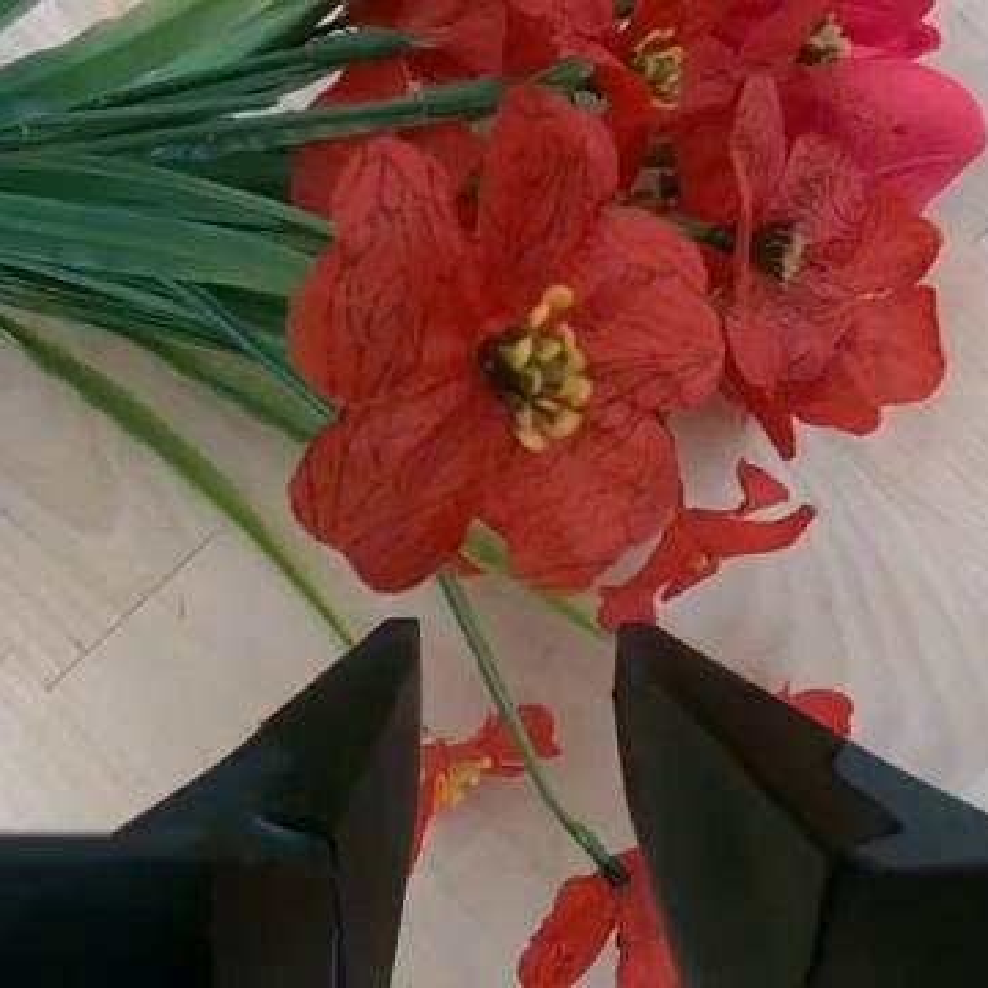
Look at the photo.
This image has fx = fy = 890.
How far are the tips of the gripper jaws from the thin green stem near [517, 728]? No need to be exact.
6 cm

